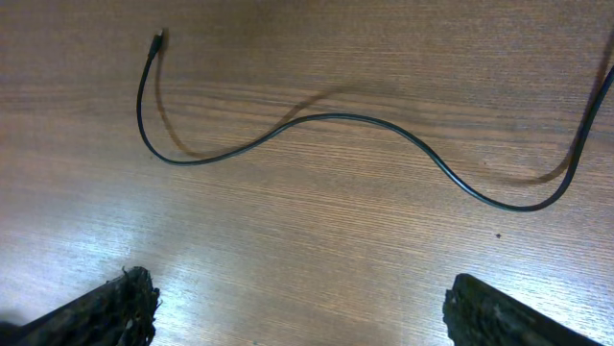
(1) Distance of the point at (x=244, y=34) from the lens?
Solution: 0.307 m
(2) what depth is the point at (x=532, y=206) at
Solution: 0.246 m
(3) Could you figure out which of the point at (x=298, y=325) and the point at (x=21, y=205) is farther away?
Solution: the point at (x=21, y=205)
(4) Where along the depth axis is the point at (x=443, y=160), counting from the camera?
Solution: 0.265 m
(5) The point at (x=362, y=93) — depth?
Solution: 0.280 m
(6) how far away is the point at (x=309, y=103) from the camera in this shot
Solution: 0.294 m
